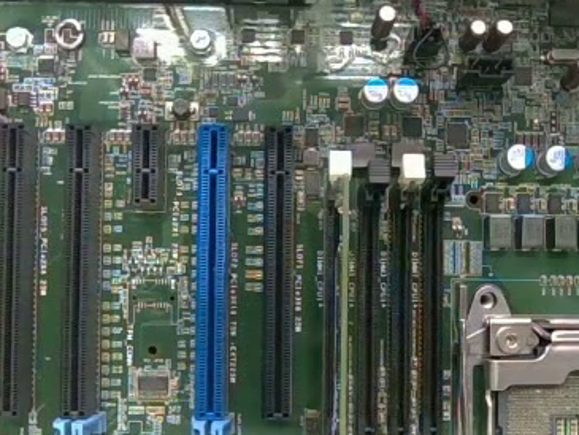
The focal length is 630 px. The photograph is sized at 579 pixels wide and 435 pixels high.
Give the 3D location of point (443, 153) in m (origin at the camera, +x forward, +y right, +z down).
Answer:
(0.203, 0.050, -0.020)

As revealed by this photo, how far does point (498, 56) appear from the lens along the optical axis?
0.660ft

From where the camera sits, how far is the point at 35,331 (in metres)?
0.196

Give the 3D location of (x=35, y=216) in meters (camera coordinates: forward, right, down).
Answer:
(0.200, -0.080, 0.000)

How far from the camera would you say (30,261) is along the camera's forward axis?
19.8cm

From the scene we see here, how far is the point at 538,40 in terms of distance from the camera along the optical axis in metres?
0.208

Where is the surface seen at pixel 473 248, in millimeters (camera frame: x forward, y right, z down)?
(199, 59, 10)

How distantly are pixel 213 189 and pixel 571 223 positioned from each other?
114 mm

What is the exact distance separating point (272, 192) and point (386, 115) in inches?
1.77

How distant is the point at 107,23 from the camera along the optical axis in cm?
20.9

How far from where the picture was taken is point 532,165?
0.660ft

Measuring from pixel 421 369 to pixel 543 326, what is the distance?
4.1cm

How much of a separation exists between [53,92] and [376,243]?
0.374 feet

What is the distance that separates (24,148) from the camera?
0.199 m

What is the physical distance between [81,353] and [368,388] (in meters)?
0.091

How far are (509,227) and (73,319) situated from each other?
14.1 centimetres

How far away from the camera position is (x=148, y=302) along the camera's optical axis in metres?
0.198

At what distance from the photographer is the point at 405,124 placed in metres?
0.205
